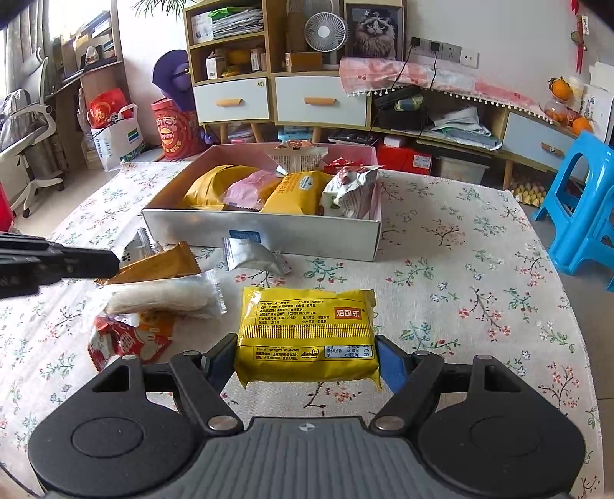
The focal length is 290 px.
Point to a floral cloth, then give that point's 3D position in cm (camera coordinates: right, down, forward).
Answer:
[461,269], at (15.4, -0.2, 26.0)

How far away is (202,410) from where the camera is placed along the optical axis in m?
0.061

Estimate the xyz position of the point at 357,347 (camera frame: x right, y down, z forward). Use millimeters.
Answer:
(23, 35, 128)

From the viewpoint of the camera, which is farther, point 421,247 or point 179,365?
point 421,247

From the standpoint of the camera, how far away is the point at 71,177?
1.488m

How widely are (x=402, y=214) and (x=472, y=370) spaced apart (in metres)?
0.283

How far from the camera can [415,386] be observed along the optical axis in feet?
0.233

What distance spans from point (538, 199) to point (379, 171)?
1080mm

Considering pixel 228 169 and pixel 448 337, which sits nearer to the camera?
pixel 448 337

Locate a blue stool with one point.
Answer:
[583,215]

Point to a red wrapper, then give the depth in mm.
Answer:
[122, 338], 174 mm

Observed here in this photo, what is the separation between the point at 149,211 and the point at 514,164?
1313mm

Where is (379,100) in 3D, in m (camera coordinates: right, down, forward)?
(0.263, -0.630, 0.896)

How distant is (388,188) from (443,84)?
2.603 feet

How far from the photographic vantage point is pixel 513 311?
217mm

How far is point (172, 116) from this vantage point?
3.893 ft

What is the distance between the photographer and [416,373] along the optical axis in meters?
0.078

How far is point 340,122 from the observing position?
1013 mm

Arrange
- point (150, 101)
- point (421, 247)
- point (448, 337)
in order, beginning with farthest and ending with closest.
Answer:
point (150, 101)
point (421, 247)
point (448, 337)

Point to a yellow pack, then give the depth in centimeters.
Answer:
[307,334], 13.1 centimeters

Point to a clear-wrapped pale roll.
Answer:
(164, 298)

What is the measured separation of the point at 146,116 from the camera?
141.5cm

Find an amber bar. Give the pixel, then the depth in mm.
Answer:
[160, 265], 242 mm
